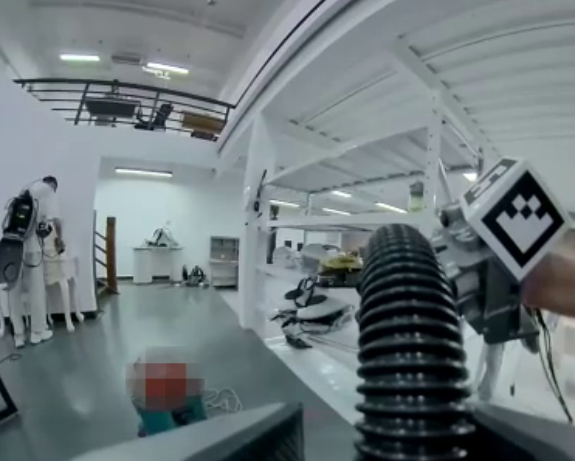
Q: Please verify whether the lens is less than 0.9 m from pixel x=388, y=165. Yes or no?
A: No
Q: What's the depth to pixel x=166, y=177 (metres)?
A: 5.80
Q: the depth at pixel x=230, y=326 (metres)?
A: 2.72
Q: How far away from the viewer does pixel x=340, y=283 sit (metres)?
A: 1.41
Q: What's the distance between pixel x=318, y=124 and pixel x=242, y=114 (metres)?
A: 1.06
